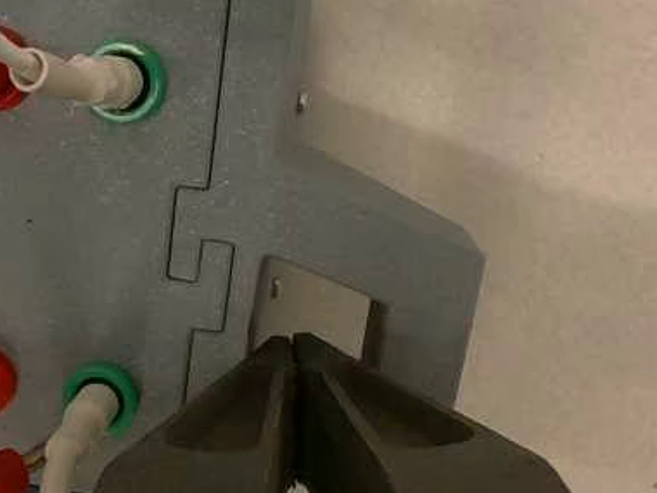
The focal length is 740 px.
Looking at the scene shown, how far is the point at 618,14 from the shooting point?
0.504 ft

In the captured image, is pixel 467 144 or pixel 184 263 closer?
pixel 184 263

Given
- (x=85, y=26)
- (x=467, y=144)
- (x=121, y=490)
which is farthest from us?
(x=467, y=144)

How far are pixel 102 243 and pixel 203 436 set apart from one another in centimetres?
4.1

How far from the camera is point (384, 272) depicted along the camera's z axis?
11.7cm

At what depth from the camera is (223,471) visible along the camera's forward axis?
0.270ft

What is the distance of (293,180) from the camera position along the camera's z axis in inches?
4.47

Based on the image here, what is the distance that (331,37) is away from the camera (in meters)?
0.16

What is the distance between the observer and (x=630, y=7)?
15.3 cm

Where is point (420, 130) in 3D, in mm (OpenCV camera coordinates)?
(19, -25, 160)

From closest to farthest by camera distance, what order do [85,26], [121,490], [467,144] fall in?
1. [121,490]
2. [85,26]
3. [467,144]

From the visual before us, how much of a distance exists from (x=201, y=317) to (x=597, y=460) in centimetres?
10.6

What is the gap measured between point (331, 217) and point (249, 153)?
0.63 inches

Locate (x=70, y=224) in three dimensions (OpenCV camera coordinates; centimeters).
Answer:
(-4.2, -0.4, 11.6)

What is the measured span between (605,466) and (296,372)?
3.61 inches

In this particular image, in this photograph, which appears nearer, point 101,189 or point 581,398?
point 101,189

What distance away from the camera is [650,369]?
170 millimetres

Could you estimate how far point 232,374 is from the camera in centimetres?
11.5

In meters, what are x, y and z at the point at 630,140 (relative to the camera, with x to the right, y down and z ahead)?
(0.062, -0.022, 0.159)

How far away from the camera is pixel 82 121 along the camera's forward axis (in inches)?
4.38

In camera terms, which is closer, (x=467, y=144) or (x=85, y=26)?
(x=85, y=26)

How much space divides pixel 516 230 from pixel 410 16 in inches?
2.01
